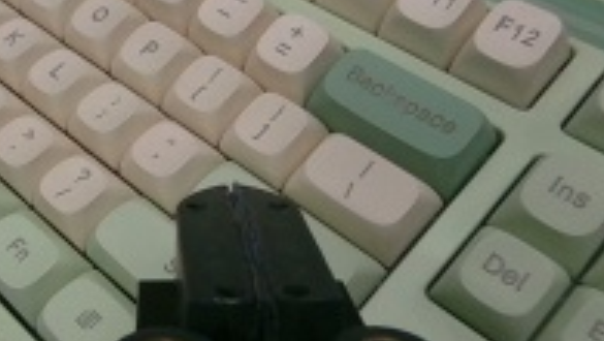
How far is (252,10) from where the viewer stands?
160 millimetres

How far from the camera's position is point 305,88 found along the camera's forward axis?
15.3 cm

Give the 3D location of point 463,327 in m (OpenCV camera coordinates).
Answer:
(0.028, 0.028, 0.127)

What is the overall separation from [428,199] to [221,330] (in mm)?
71

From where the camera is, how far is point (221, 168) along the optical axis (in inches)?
5.61

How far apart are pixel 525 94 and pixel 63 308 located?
10.4 cm

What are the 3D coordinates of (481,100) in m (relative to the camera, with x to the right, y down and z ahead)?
(0.037, -0.015, 0.153)

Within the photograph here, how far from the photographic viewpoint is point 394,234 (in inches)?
5.25

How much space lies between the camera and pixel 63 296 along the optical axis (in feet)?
0.42

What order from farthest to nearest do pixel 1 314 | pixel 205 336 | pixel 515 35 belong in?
1. pixel 515 35
2. pixel 1 314
3. pixel 205 336

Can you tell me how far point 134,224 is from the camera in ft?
0.44

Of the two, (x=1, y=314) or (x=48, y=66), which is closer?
(x=1, y=314)

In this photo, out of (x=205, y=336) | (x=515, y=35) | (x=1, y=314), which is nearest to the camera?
(x=205, y=336)

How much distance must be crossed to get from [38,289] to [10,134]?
1.59 inches

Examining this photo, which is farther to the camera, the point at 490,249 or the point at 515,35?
the point at 515,35

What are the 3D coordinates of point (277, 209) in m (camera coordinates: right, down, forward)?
(-0.004, 0.006, 0.100)

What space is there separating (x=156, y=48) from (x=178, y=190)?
0.04 meters

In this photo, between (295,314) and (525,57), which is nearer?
(295,314)

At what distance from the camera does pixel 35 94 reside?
0.16m

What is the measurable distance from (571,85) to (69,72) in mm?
111

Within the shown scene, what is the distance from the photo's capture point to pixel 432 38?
15.5cm

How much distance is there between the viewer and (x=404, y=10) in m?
0.16
